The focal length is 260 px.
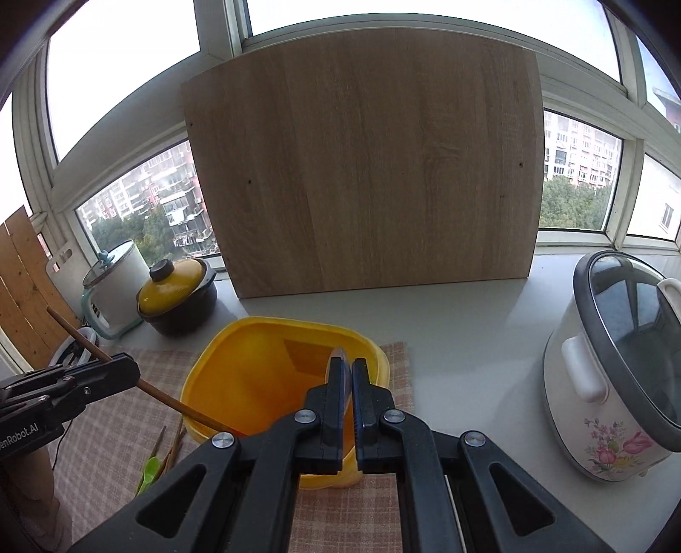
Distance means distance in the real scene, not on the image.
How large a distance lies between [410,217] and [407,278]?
107 millimetres

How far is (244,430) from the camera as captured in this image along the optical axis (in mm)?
216

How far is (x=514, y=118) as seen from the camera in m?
0.25

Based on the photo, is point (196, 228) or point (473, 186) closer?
point (473, 186)

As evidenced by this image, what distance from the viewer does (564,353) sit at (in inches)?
6.46

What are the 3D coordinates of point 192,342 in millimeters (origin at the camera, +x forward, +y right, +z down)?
(401, -265, 82)

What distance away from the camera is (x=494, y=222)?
13.86 inches

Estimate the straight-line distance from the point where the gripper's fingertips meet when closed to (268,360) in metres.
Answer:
0.14

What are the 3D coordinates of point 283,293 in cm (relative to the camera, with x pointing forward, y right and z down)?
(46.0, -10.7, -0.4)

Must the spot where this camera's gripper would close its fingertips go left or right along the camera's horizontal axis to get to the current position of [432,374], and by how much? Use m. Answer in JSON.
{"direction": "right", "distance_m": 0.110}

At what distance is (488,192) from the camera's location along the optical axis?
12.88 inches

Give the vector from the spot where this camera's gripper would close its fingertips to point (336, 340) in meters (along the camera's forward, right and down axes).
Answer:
(0.069, -0.006, -0.003)

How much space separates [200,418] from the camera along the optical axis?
0.15m

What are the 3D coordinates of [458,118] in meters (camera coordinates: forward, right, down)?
(0.271, 0.157, -0.242)

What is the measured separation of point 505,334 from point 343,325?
0.24 meters

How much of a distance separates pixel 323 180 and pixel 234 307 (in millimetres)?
277

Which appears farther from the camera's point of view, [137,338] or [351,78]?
[137,338]

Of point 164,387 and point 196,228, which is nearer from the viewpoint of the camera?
point 164,387

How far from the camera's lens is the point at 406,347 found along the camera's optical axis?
33.7cm

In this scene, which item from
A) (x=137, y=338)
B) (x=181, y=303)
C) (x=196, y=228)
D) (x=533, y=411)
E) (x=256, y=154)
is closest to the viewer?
(x=533, y=411)

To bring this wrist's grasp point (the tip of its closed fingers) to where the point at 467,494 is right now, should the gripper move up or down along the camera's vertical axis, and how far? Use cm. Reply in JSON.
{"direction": "down", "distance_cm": 1.7}

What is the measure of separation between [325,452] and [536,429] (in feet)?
0.96

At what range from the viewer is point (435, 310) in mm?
385

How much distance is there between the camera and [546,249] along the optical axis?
455 millimetres

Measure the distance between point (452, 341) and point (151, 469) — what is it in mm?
455

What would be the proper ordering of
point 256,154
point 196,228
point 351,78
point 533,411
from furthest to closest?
point 196,228 > point 256,154 > point 351,78 > point 533,411

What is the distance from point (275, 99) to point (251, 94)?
38 millimetres
